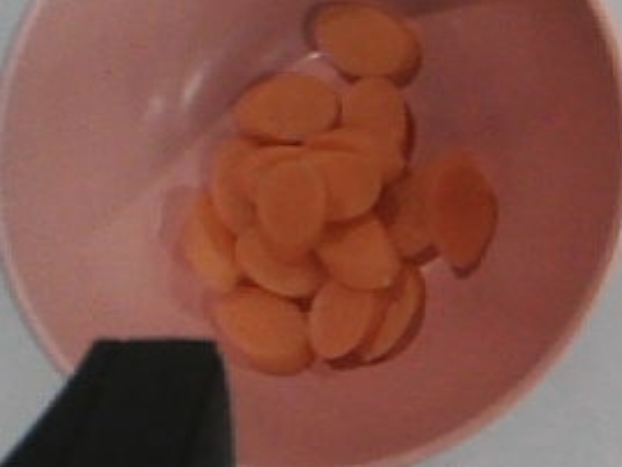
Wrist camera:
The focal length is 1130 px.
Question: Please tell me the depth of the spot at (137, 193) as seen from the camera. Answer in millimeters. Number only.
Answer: 294

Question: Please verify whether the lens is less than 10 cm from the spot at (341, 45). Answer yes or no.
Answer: No.

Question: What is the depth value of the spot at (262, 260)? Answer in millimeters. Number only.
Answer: 285

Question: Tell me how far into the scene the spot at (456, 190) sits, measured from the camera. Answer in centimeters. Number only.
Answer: 27.8

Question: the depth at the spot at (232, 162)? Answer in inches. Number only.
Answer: 11.5

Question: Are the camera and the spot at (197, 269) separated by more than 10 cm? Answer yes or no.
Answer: Yes.

